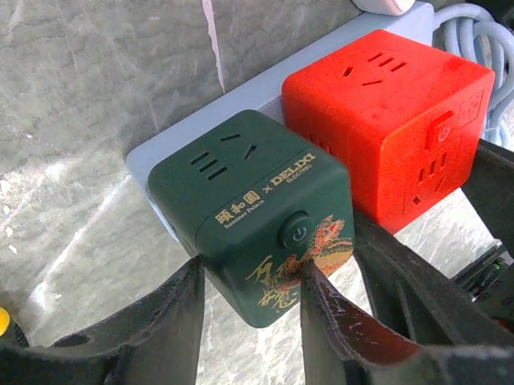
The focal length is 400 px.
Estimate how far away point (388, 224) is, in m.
0.17
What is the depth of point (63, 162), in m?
0.16
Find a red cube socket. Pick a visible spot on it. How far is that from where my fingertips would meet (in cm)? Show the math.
Where the fingertips would meet: pixel (253, 268), depth ~ 14.9 cm
Red cube socket: pixel (386, 102), depth ~ 14.0 cm
Ahead = object depth - fingertip depth = 14.0 - 14.9 = -0.9 cm
Right of the fingertips ~ 4.7 cm
Down from the fingertips ~ -6.0 cm
Total distance = sqrt(ahead**2 + right**2 + down**2) = sqrt((-0.9)**2 + 4.7**2 + (-6.0)**2) = 7.7 cm
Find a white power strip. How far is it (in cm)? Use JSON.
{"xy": [256, 95], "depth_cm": 17.5}
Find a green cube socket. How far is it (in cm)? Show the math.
Pixel: (250, 187)
Opposite edges: (200, 255), (328, 153)
Size in the image = sqrt((328 - 200)**2 + (255 - 153)**2) = 164 px
Actual size ~ 5.4 cm
Distance = focal length * actual size / size in the image = 400 * 5.4 / 164 = 13.2 cm
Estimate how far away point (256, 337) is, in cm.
31.5
